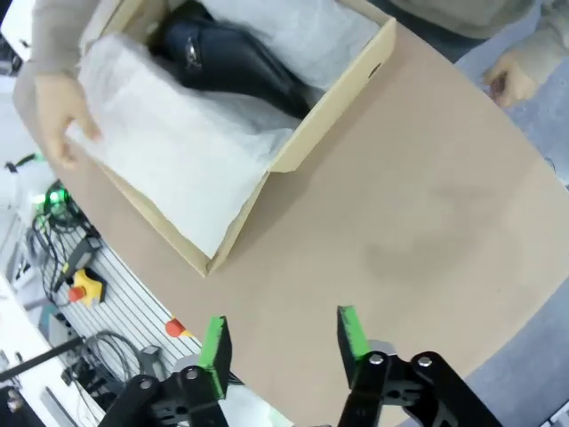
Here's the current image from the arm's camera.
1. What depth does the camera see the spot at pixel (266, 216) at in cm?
~46.4 cm
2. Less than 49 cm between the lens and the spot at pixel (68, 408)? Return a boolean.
false
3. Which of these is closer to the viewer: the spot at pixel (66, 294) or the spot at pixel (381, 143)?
the spot at pixel (381, 143)
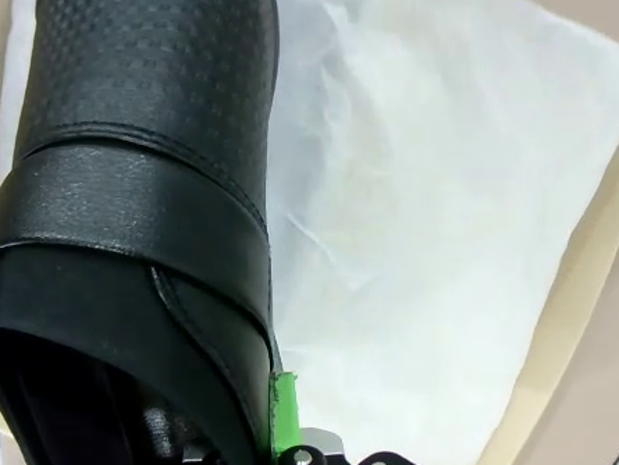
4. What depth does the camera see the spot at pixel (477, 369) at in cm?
~32.8 cm
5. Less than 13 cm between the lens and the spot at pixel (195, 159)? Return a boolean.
true
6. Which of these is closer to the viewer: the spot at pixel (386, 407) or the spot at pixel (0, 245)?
the spot at pixel (0, 245)
